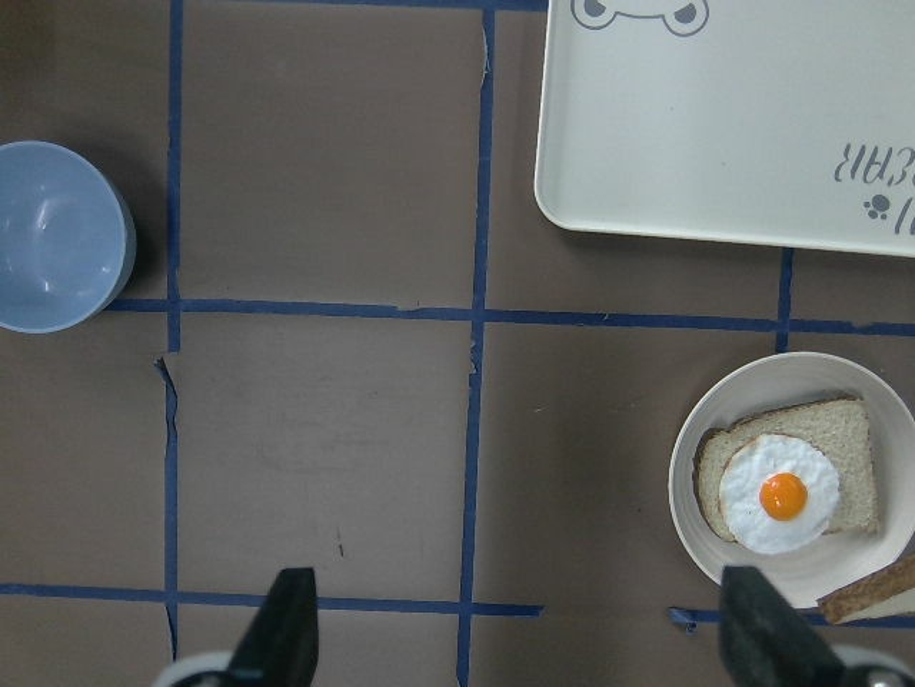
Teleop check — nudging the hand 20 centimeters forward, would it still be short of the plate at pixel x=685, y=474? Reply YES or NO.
YES
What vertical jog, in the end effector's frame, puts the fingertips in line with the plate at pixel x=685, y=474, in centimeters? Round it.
down by 8 centimeters
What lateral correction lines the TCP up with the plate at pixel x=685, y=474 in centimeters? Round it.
right by 16 centimeters
